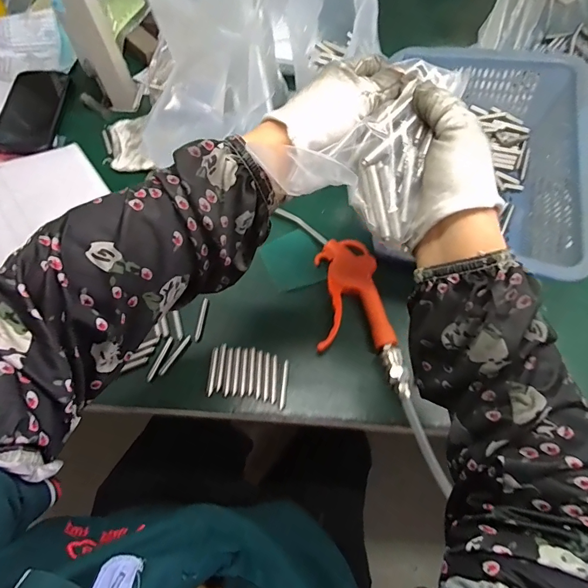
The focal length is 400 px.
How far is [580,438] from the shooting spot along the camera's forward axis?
22.8cm

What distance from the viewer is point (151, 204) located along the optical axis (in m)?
0.24

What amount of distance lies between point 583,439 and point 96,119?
68.5cm

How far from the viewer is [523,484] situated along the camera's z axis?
0.756 feet

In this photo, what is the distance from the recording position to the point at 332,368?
43.0cm

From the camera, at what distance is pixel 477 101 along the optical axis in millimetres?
534

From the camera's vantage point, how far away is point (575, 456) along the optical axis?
22.6 centimetres

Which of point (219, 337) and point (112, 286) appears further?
point (219, 337)

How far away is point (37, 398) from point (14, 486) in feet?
0.14

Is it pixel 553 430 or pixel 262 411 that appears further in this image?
pixel 262 411

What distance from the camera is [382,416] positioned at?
0.40 m

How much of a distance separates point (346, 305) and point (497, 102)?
34.4 cm

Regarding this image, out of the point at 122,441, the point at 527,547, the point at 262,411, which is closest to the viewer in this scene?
the point at 527,547

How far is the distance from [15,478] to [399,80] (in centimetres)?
32.8

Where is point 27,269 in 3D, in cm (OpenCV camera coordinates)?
(-14.8, -1.4, 22.4)

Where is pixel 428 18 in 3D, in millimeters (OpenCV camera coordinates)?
(311, -637, 931)

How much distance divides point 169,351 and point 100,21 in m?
0.44

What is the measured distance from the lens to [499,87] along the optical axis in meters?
0.52

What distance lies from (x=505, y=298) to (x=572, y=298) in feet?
1.24

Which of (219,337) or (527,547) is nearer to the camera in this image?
(527,547)

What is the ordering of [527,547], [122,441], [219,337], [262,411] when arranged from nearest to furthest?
[527,547] < [262,411] < [219,337] < [122,441]

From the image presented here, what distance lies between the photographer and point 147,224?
0.24 metres

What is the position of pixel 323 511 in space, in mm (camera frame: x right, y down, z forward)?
(38, 282, 521)
